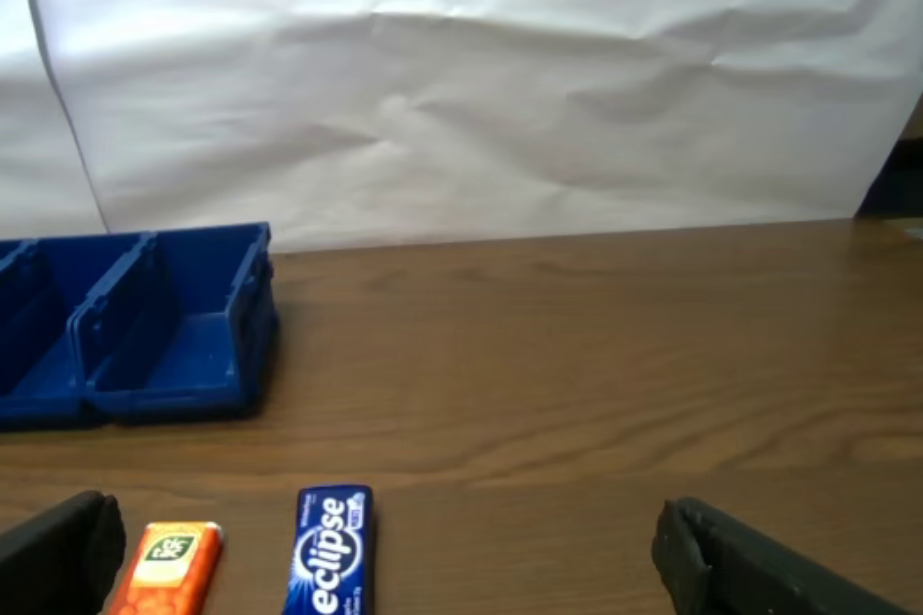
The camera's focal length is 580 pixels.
If we want the blue pack at <329, 605> and the orange pack at <160, 596> less likely to touch, which way should the blue pack at <329, 605> be nudged sideways in the picture, right or left?
right

Sharing only one half of the picture, right or left, which half would mostly leave out the orange pack at <160, 596>?
right

With the gripper at the image centre, which of its sides is more likely to bump the blue tray at <173, 308>, left or right?
left

Would turning the camera left reduce the error in centring the blue tray at <173, 308>?
yes

